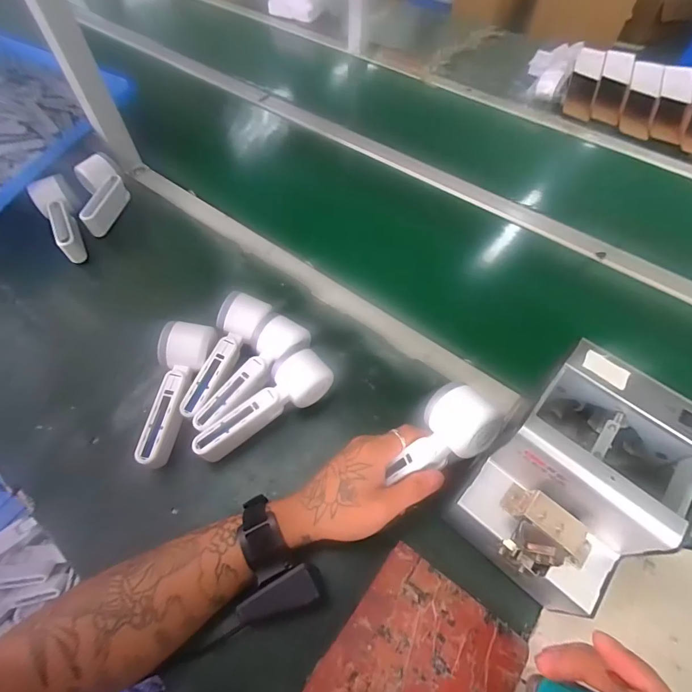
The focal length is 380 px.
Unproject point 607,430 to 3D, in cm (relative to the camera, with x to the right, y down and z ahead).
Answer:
(21.4, 6.9, 31.1)

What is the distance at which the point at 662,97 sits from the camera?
0.802 metres

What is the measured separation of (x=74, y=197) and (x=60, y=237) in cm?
11.2

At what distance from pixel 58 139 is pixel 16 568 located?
2.551 feet

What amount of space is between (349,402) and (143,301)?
0.445 metres

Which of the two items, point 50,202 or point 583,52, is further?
point 583,52

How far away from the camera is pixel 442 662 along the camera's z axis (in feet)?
0.995

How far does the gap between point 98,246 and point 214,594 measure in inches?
20.22

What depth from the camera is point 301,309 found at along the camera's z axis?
20.43 inches

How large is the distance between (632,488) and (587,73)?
94.9 centimetres

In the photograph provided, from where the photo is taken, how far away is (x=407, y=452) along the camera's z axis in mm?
364

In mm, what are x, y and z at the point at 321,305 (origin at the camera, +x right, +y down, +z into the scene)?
(-34, -56, 524)

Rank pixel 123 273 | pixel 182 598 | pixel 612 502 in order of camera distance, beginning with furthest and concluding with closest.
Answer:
pixel 123 273 → pixel 182 598 → pixel 612 502

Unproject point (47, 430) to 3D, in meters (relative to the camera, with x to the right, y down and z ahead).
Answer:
(-0.340, 0.096, 0.433)

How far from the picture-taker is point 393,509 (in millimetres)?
337

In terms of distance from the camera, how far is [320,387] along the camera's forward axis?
17.32 inches

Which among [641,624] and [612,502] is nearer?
[612,502]

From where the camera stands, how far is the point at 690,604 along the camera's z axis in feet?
1.156

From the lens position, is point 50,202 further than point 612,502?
Yes

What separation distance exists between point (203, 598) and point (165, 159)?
0.723 m

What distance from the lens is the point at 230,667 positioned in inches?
12.94

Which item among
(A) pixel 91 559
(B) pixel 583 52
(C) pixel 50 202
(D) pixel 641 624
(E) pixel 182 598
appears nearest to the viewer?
(E) pixel 182 598

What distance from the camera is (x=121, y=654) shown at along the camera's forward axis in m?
0.288
